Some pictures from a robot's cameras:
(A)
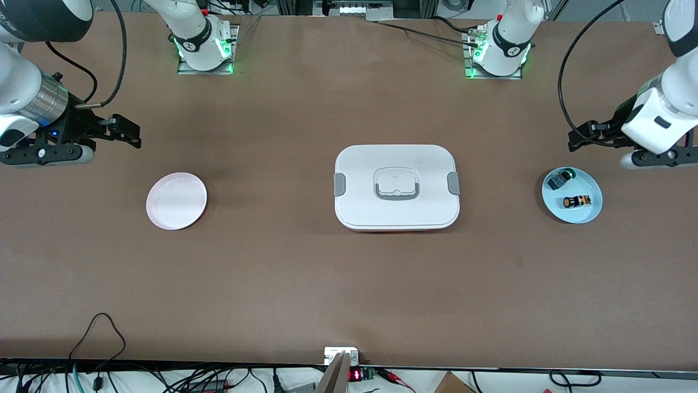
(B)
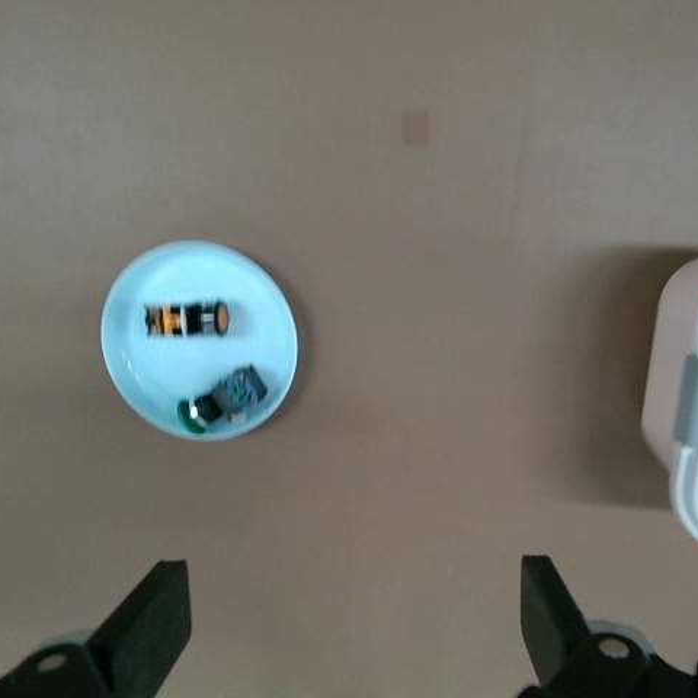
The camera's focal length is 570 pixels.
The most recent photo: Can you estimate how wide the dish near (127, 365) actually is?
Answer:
About 0.190 m
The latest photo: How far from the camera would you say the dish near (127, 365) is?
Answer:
About 0.545 m
